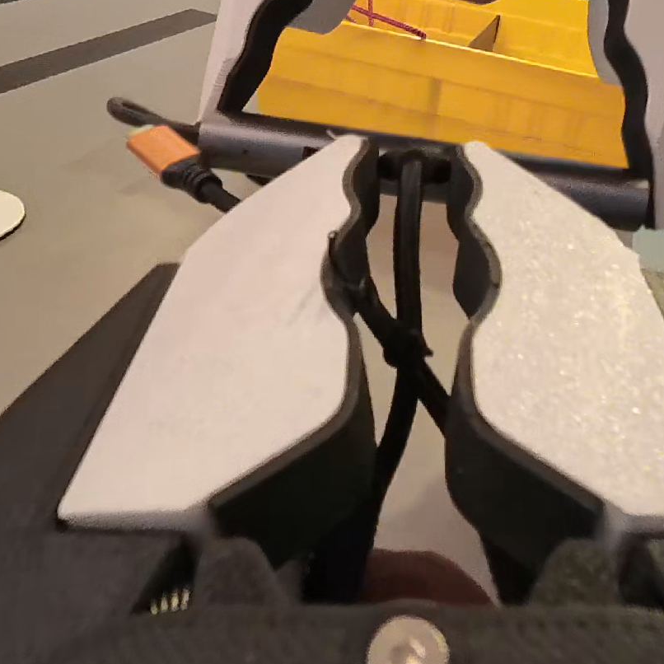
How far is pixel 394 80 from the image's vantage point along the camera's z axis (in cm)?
41.2

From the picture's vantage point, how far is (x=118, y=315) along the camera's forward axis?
0.09 m

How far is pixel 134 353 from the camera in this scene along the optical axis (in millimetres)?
85

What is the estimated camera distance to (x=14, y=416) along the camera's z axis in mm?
81

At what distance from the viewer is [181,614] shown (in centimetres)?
5.9

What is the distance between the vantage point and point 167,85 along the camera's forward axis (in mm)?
558

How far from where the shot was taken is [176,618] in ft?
0.19
